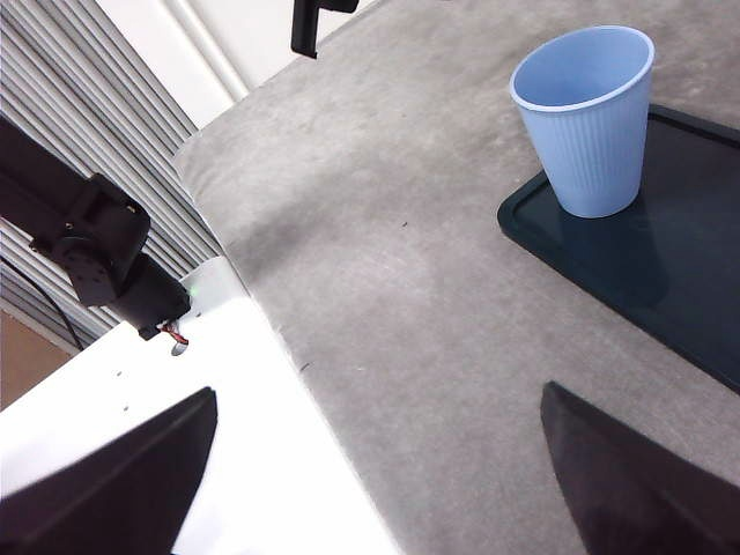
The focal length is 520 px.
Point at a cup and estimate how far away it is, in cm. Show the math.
Pixel: (579, 89)
Opposite edges: (567, 210), (586, 28)
Size in pixels = √((586 − 567)² + (210 − 28)²) = 183 px
True size ≈ 12.1 cm
Depth = focal length × true size ÷ size in pixels = 520 × 12.1 ÷ 183 = 34.4 cm
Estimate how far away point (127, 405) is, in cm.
47.1
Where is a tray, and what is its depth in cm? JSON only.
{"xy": [659, 260], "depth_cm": 33.6}
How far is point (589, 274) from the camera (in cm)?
34.8
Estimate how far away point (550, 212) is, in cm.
40.0
